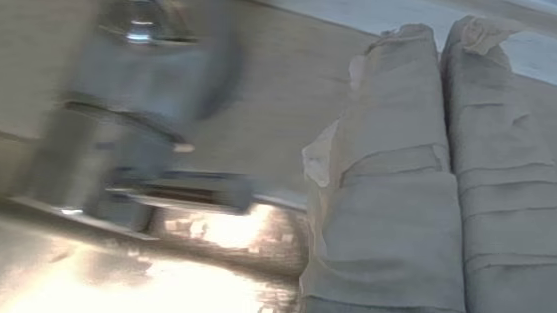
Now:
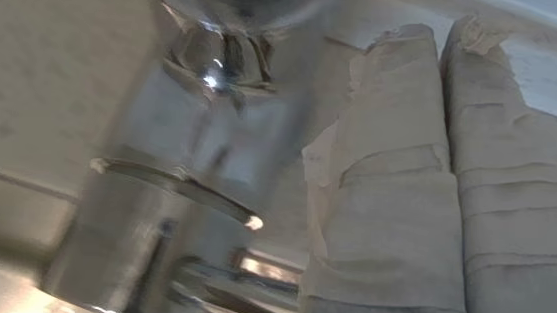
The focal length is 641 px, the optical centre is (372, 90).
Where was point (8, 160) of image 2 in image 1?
out of view
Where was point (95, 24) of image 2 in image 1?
[59, 1]
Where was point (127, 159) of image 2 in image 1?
[74, 99]
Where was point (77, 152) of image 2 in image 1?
[50, 107]
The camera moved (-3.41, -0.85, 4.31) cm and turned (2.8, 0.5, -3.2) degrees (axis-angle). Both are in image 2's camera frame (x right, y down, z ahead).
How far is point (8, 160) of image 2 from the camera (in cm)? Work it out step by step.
Same point in image 1: out of view, so can't triangulate
Depth by eye ≈ 20.1 cm
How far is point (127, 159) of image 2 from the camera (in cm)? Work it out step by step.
Same point in image 1: (74, 99)
Lens distortion: small
Corrected for the turn = (74, 99) rotated by (-2.8, -0.5, 3.2) degrees = (66, 114)
Disparity in x = 66 - 127 = -61 px
Pixels from centre = 66 - 372 = -306 px
Depth = (focal length · move right - pixels from centre · move ahead) / disparity = (641 · (-3.41) - (-306) · 4.31) / (-61) = (-2185.81 - (-1318.86)) / (-61) = -866.95 / (-61) = 14.2 cm
